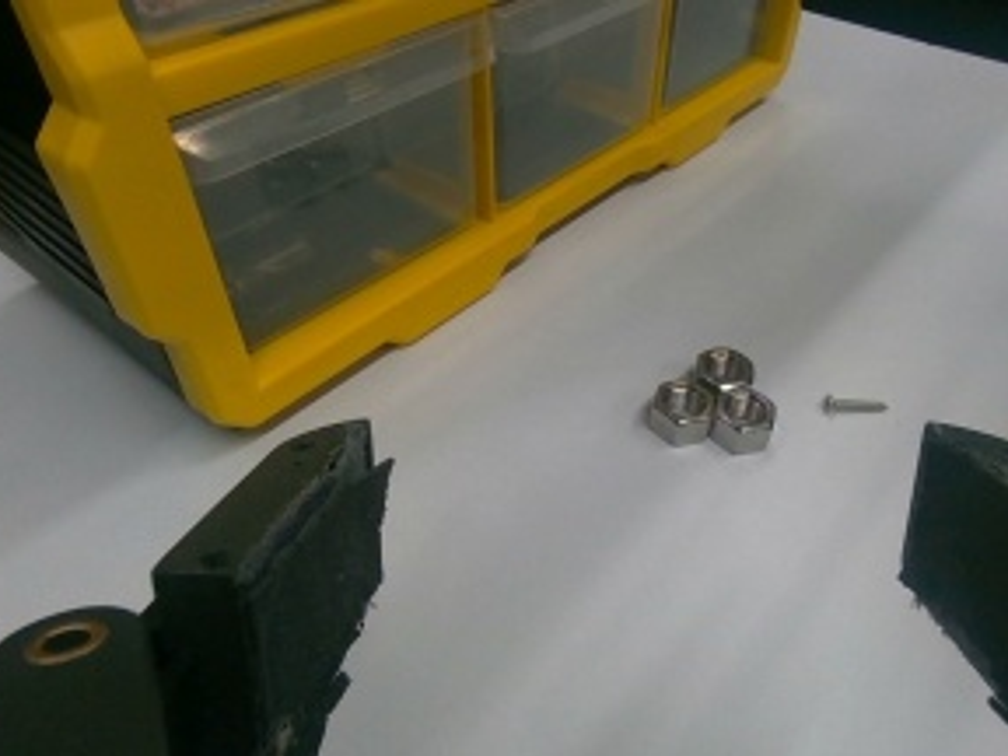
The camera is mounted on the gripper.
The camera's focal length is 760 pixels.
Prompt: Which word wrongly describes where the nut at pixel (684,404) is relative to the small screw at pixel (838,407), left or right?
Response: right

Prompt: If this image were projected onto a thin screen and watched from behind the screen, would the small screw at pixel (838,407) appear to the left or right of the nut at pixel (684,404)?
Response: left

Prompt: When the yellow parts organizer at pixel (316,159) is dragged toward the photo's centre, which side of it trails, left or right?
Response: left

